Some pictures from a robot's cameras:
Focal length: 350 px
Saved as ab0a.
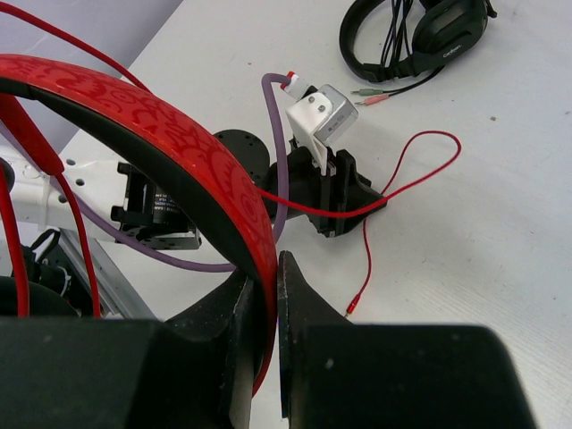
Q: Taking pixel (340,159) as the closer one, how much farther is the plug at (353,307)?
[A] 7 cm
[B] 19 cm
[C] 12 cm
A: A
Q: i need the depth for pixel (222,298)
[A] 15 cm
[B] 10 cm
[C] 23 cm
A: B
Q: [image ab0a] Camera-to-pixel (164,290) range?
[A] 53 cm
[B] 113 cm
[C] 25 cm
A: A
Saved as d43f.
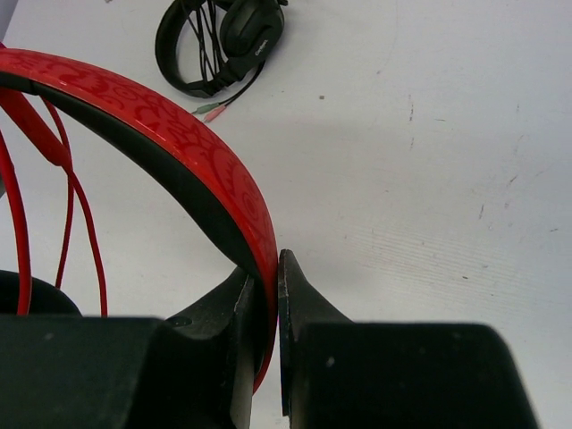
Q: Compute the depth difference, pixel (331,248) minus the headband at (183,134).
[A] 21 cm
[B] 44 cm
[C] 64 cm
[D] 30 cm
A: D
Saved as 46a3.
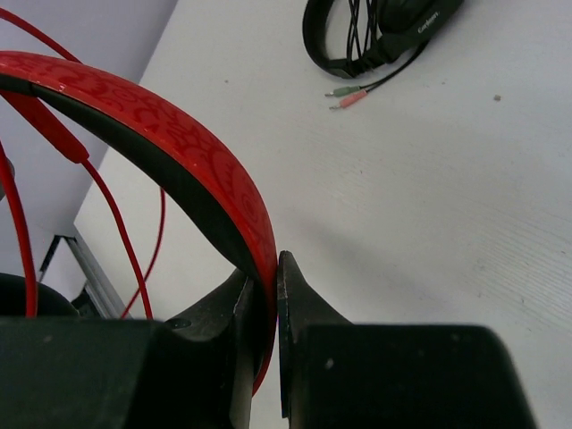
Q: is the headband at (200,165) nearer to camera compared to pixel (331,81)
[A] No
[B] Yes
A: B
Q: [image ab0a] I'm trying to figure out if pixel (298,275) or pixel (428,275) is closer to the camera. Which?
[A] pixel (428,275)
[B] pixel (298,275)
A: B
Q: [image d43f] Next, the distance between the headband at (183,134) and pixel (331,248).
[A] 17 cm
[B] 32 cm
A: B
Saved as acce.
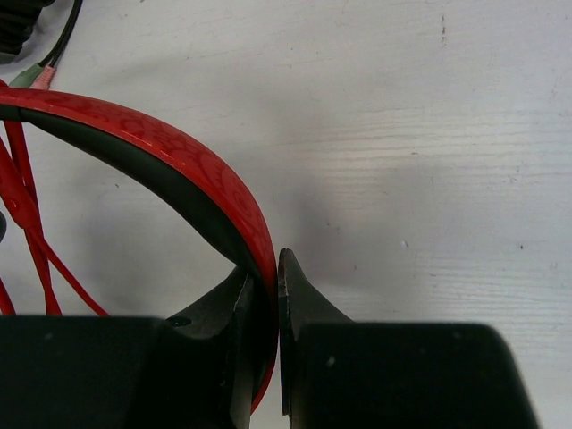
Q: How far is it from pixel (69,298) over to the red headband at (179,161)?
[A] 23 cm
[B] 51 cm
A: A
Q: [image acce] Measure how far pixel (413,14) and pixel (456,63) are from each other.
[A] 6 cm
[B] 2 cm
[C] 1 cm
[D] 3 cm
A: D
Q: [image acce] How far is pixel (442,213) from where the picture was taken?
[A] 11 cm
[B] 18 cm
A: B
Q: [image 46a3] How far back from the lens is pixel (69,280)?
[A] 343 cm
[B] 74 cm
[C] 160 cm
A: B
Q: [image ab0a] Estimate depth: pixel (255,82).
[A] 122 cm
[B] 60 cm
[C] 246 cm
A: B
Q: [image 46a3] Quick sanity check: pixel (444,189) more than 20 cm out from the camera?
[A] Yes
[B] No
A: A
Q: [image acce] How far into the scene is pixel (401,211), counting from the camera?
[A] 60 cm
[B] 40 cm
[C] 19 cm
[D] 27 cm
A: C
